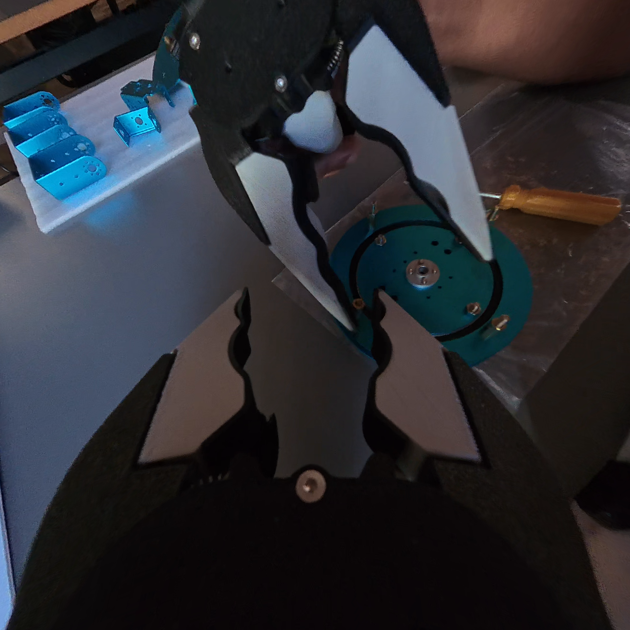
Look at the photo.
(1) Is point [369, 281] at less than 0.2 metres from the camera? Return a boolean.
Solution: true
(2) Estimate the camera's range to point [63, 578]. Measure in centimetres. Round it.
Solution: It's 4 centimetres away.
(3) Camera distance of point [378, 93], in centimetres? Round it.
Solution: About 10 centimetres.
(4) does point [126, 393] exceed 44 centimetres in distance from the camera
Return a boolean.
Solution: false
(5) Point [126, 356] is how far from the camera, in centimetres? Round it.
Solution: Around 20 centimetres.
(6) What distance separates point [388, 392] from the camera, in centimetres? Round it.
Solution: It's 8 centimetres away.
